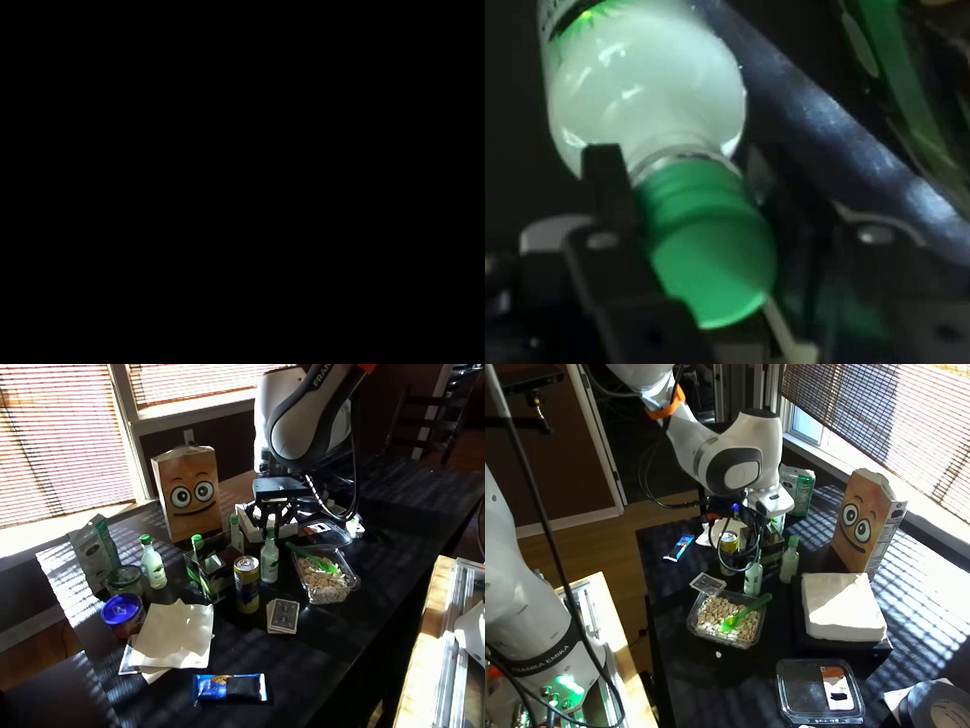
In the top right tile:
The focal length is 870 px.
Between point x=540, y=99 and the bottle at x=644, y=83, the distance is 5 inches.
Looking through the camera, the bottle at x=644, y=83 is about 7 inches away.
The Euclidean distance from point x=797, y=13 to point x=854, y=250 measures 8 inches.
In the comparison between point x=891, y=314 and point x=540, y=99, the closer to the camera is point x=891, y=314.
Of point x=854, y=350 and point x=797, y=13, the more distant from the viewpoint is point x=797, y=13.
